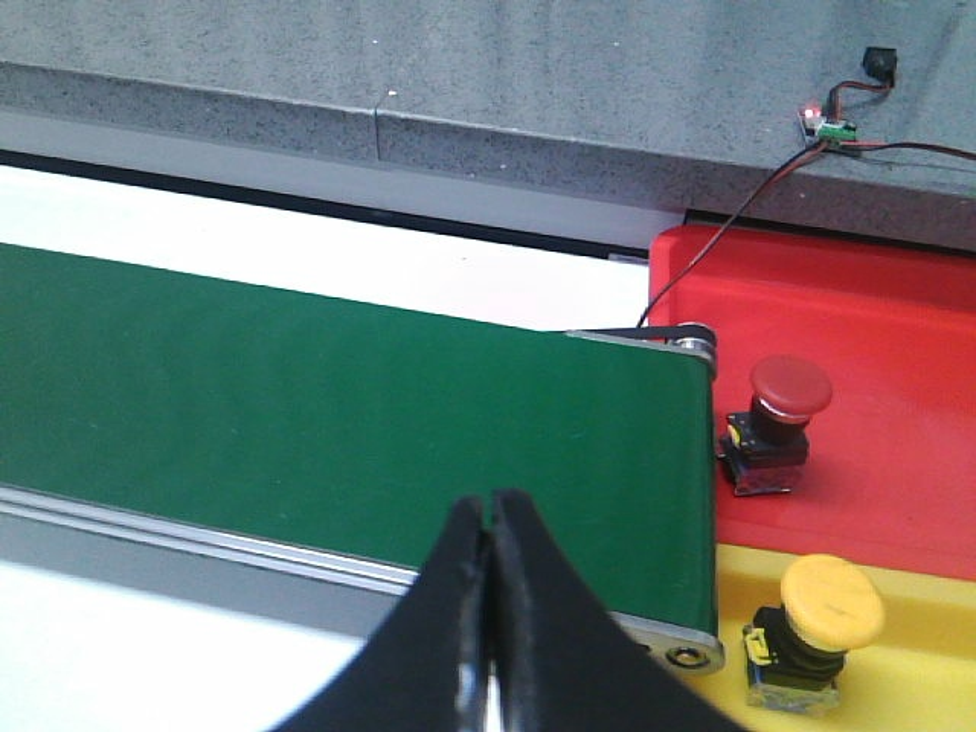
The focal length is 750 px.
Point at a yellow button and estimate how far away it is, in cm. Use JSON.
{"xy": [831, 601], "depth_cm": 28.6}
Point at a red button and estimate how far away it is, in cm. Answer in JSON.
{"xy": [790, 385], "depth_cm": 36.9}
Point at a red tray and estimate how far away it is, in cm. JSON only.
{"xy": [882, 316], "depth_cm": 52.2}
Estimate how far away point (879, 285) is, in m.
0.523
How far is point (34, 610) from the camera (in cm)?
35.2
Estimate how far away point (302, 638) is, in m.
0.348
